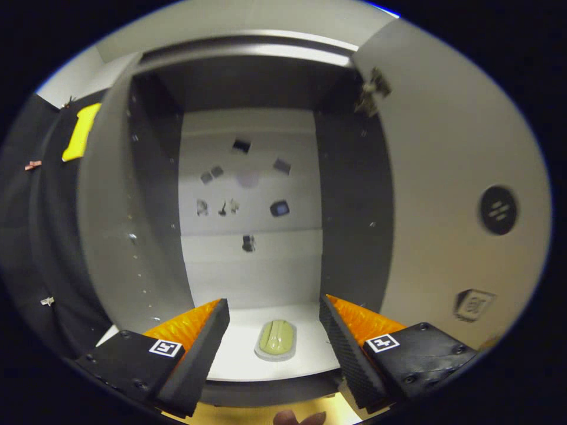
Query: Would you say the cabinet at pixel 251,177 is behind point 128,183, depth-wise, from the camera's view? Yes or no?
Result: Yes
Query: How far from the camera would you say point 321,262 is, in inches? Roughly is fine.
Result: Approximately 19 in
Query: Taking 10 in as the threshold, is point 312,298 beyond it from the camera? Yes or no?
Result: Yes
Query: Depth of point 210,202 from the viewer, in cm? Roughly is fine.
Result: Approximately 43 cm
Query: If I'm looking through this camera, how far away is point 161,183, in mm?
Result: Approximately 314 mm
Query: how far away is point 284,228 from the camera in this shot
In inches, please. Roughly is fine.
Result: Approximately 18 in
